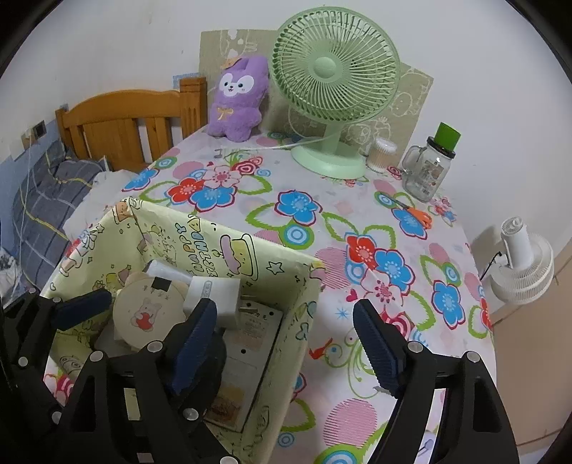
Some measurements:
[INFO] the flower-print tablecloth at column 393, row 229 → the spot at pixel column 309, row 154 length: 22.8 centimeters
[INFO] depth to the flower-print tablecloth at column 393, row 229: 34.5 centimeters
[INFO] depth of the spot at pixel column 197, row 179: 35.7 centimeters
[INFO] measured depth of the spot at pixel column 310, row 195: 37.0 centimeters
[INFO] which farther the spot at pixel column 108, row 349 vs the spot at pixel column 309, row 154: the spot at pixel column 309, row 154
